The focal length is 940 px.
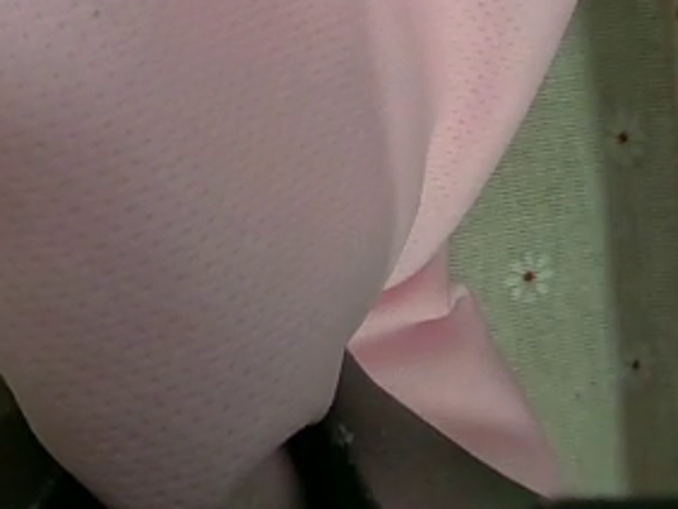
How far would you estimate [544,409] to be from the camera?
0.18 metres

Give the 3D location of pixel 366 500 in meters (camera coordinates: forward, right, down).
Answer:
(0.077, 0.002, 0.020)

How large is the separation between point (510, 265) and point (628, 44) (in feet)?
0.14

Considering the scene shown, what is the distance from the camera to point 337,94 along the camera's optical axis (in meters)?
0.09

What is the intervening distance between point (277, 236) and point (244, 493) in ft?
0.08

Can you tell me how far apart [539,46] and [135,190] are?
51 mm

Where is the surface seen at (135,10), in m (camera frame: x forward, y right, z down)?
(0.077, -0.017, -0.021)

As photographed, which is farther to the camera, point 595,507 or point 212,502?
point 212,502

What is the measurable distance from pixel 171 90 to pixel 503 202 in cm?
10.5

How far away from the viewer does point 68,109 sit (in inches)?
2.98

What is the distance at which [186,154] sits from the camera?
0.264ft

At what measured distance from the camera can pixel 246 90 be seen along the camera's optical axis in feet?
0.27

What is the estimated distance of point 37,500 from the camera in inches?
2.92

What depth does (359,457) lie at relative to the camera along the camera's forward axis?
89 millimetres

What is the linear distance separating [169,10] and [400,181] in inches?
1.20

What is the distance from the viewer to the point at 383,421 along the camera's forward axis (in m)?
0.10

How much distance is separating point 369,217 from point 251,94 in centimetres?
1.8

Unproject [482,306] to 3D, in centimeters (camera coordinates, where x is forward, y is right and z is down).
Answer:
(17.6, 2.5, 0.9)

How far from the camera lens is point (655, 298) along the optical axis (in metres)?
0.18
